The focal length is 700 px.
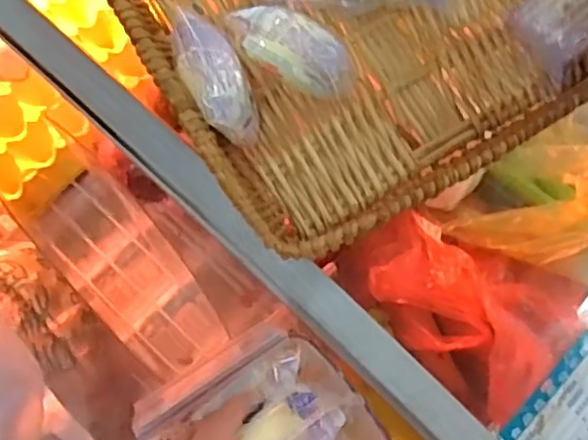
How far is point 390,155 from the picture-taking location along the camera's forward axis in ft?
1.688

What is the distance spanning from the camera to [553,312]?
0.659 m

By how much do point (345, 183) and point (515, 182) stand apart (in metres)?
0.333

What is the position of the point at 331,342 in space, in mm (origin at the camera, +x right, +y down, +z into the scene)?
(27, 89, 506)

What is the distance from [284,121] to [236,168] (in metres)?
0.052

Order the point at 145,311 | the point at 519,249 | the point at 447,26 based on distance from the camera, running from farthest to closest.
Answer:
1. the point at 145,311
2. the point at 519,249
3. the point at 447,26

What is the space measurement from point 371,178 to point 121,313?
1.235ft

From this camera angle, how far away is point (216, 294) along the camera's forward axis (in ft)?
2.568

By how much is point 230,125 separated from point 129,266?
39.6cm

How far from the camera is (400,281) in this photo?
0.667 m

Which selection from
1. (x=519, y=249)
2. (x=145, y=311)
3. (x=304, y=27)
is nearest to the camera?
(x=304, y=27)

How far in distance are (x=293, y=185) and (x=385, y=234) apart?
245mm

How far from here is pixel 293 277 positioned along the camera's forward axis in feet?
1.663

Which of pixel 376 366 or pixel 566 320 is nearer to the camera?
pixel 376 366

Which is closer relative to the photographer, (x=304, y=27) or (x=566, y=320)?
(x=304, y=27)

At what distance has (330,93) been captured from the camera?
45.7 centimetres

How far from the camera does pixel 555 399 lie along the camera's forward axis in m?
0.515

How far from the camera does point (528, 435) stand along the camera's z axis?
0.507 meters

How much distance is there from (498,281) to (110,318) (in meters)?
0.409

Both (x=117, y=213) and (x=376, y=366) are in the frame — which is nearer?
(x=376, y=366)

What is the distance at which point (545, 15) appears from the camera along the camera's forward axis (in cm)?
50.5

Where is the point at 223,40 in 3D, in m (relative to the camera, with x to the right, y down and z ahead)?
(-0.046, -0.119, 0.461)

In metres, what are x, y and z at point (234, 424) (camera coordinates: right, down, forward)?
(-0.029, 0.101, 0.345)
